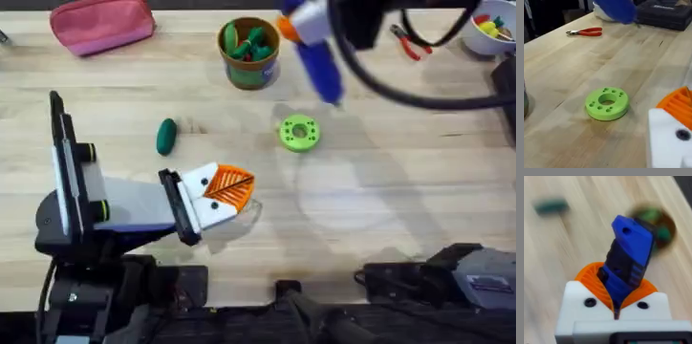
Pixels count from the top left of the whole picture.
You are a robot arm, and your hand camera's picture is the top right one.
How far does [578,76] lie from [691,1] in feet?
4.050

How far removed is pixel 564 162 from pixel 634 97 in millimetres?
195

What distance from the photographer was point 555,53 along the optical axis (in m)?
0.649

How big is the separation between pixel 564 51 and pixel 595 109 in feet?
1.067

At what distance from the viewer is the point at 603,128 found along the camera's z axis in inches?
14.77

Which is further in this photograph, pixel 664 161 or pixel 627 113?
pixel 627 113

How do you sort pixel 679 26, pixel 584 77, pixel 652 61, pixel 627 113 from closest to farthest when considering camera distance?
1. pixel 627 113
2. pixel 584 77
3. pixel 652 61
4. pixel 679 26

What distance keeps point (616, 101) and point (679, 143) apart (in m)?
0.306

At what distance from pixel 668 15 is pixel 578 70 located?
1.389ft

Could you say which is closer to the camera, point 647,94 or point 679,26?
point 647,94

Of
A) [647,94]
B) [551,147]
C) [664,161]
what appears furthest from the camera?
[647,94]

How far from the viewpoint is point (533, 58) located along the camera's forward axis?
62.6 centimetres

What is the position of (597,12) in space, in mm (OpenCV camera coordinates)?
(-39, -297, 838)

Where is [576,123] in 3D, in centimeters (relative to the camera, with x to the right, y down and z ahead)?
(-6.0, 7.6, 39.4)

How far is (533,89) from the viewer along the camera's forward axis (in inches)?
19.60

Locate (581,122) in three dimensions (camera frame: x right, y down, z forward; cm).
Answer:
(-5.1, 7.5, 39.4)

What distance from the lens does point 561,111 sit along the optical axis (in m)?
0.426

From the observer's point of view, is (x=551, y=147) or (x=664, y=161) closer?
(x=664, y=161)

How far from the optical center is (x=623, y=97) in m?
0.412

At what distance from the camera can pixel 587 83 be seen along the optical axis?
502mm

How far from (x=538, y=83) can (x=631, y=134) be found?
0.914ft

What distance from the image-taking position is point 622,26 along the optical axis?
812 millimetres

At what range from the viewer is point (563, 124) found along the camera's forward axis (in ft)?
1.296
